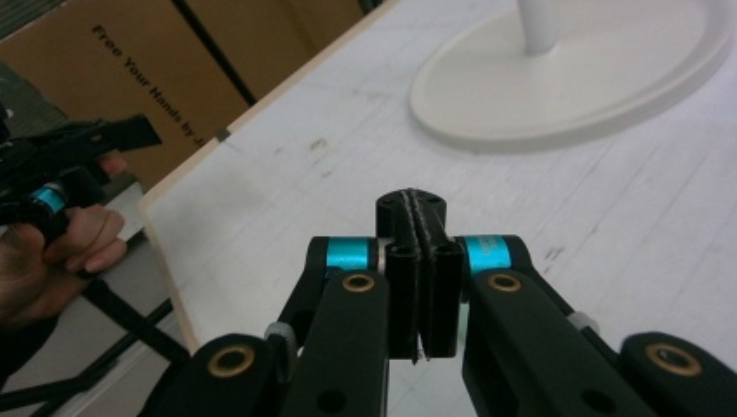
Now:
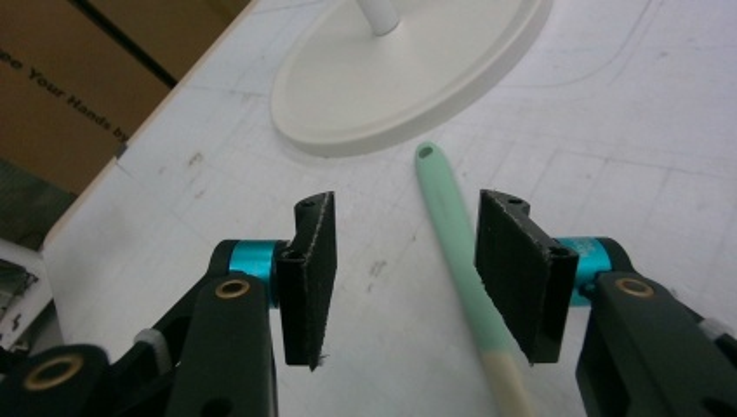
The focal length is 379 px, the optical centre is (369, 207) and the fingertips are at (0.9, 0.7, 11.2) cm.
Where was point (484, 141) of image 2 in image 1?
[668, 154]
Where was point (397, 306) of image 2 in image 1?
[583, 288]
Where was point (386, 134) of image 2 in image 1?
[546, 139]
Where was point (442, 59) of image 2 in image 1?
[612, 80]
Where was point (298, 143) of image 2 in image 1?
[443, 137]
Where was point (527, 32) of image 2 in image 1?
[713, 61]
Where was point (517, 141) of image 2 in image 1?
[709, 157]
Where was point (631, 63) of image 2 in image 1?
out of view
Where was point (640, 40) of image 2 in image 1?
out of view
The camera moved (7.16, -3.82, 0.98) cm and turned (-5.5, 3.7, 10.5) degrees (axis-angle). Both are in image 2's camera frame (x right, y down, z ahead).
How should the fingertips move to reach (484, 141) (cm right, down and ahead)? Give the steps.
Same point in image 1: (668, 154)
Lens distortion: small
With the camera's turn undone = (668, 154) rotated by (5.5, -3.7, -10.5) degrees = (620, 69)
Parallax in x = 620 - 484 = 136 px
Pixels from centre = 620 - 369 = 251 px
Depth = (focal length * move right - pixels from centre * move ahead) / parallax = (379 * 7.16 - 251 * 0.98) / 136 = (2713.64 - 245.98) / 136 = 2467.66 / 136 = 18.1 cm
Right of the camera = (x - centre x) * depth / focal length = (484 - 369) * 18.1 / 379 = 5.5 cm
Down from the camera = (y - centre y) * depth / focal length = (141 - 207) * 18.1 / 379 = -3.2 cm
From the fingertips = (right, down, depth) - fingertips = (5.5, -3.2, 18.1) - (0.9, 0.7, 11.2) = (4.6, -3.9, 6.9) cm
If I closed now, would that point be between the fingertips? no
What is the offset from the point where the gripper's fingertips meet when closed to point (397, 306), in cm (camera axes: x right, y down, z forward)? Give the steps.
Same point in image 1: (583, 288)
Lens distortion: small
With the camera's turn undone = (583, 288) rotated by (5.5, -3.7, -10.5) degrees = (557, 213)
Parallax in x = 557 - 397 = 160 px
Pixels from centre = 557 - 369 = 188 px
Depth = (focal length * move right - pixels from centre * move ahead) / parallax = (379 * 7.16 - 188 * 0.98) / 160 = (2713.64 - 184.24) / 160 = 2529.4 / 160 = 15.8 cm
Right of the camera = (x - centre x) * depth / focal length = (397 - 369) * 15.8 / 379 = 1.2 cm
Down from the camera = (y - centre y) * depth / focal length = (306 - 207) * 15.8 / 379 = 4.1 cm
From the fingertips = (right, down, depth) - fingertips = (1.2, 4.1, 15.8) - (0.9, 0.7, 11.2) = (0.3, 3.4, 4.6) cm
If I closed now, would that point be between the fingertips? no
